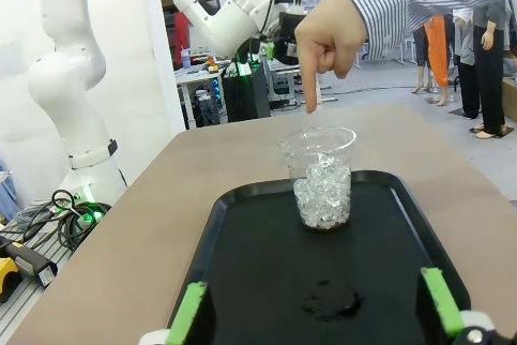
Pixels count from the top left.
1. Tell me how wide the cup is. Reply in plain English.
The cup is roughly 2.6 inches across.
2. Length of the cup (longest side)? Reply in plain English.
Measured end to end, the cup is approximately 4.5 inches.
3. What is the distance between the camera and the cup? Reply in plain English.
The picture puts the cup at a depth of 16.1 inches.
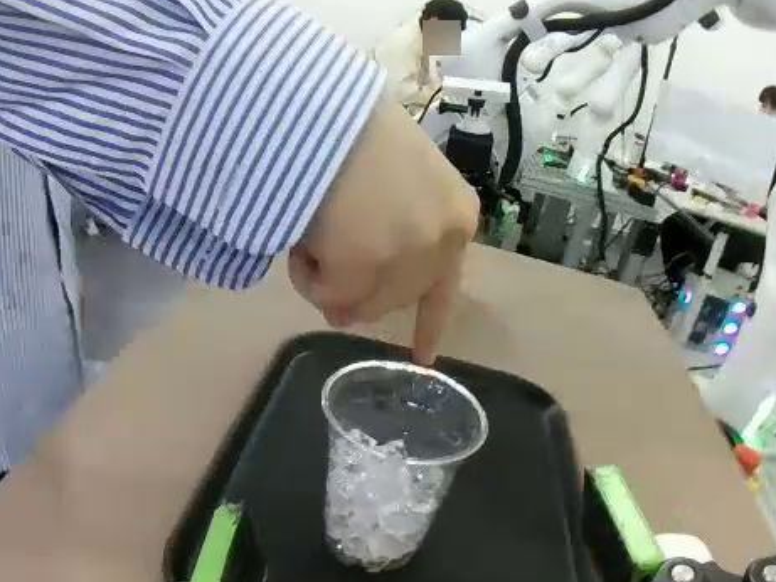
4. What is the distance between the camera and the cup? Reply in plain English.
The picture puts the cup at a depth of 12.1 inches.
